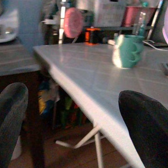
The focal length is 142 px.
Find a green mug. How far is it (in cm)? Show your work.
Location: (128, 51)
Edge pixels: (113, 50), (141, 52)
Apparent size = sqrt((141 - 113)^2 + (52 - 50)^2) = 28 px
Actual size ≈ 7.7 cm
Depth = focal length * actual size / apparent size = 142 * 7.7 / 28 = 39.1 cm
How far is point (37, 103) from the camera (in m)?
0.560
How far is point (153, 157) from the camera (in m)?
0.065
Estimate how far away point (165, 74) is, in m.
0.399
